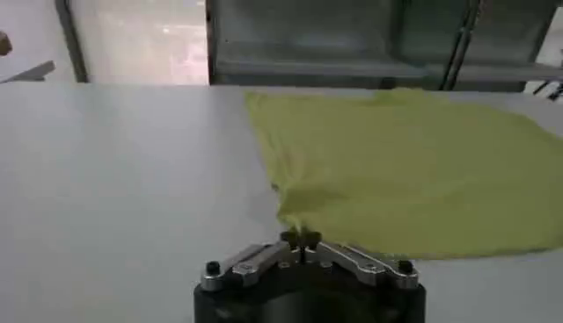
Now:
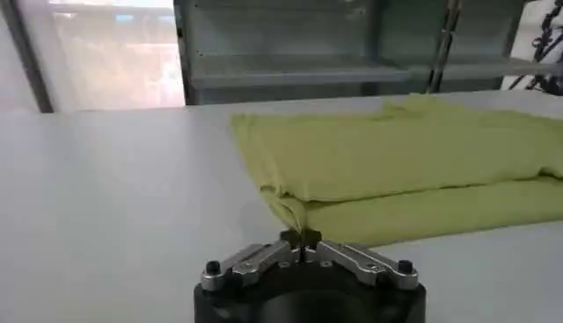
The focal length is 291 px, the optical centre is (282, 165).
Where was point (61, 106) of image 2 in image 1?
[95, 79]
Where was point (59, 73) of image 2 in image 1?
[95, 48]
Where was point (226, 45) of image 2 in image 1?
[251, 32]
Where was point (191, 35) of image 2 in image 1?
[219, 20]
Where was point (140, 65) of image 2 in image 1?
[169, 45]
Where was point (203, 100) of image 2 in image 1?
[225, 83]
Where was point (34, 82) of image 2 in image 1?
[73, 56]
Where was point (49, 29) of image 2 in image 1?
[90, 7]
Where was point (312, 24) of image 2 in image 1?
[335, 16]
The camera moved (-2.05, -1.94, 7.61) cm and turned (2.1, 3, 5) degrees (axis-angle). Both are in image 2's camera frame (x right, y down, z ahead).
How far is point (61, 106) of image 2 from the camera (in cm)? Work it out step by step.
Match in image 1: (95, 79)
Lens distortion: small
With the camera's turn undone = (95, 79) rotated by (-2.1, -3, -5) degrees = (68, 105)
Parallax in x = 68 - 61 = 7 px, too small to triangulate
Depth ≈ 144.9 cm
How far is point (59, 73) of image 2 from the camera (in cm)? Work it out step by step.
Match in image 1: (95, 48)
Lens distortion: small
With the camera's turn undone = (95, 48) rotated by (-2.1, -3, -5) degrees = (66, 74)
Parallax in x = 66 - 59 = 7 px, too small to triangulate
Depth ≈ 138.2 cm
